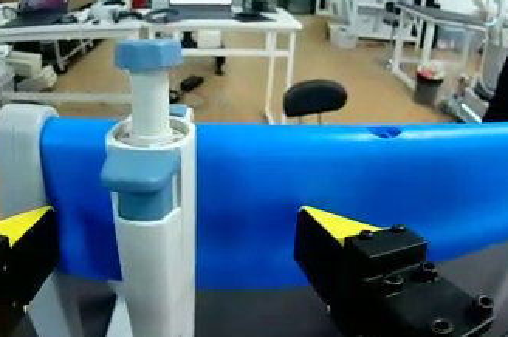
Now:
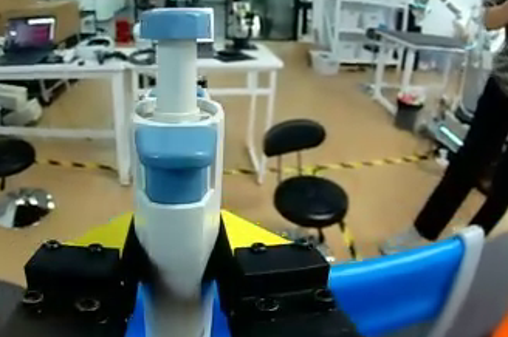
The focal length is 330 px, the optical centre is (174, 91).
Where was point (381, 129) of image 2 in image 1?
[401, 102]
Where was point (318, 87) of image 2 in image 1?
[336, 59]
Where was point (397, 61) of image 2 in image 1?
[416, 37]
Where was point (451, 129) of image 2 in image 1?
[471, 105]
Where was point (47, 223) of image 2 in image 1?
hidden
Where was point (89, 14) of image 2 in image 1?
out of view
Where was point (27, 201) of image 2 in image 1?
hidden
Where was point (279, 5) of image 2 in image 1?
out of view
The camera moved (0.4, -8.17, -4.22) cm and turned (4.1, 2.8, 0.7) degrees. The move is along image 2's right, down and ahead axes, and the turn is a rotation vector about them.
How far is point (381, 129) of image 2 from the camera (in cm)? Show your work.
Match in image 1: (401, 102)
Lens distortion: too large to triangulate
Depth by eye ≈ 241.2 cm
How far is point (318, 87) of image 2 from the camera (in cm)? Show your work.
Match in image 1: (336, 59)
Lens distortion: too large to triangulate
Depth by eye ≈ 339.5 cm
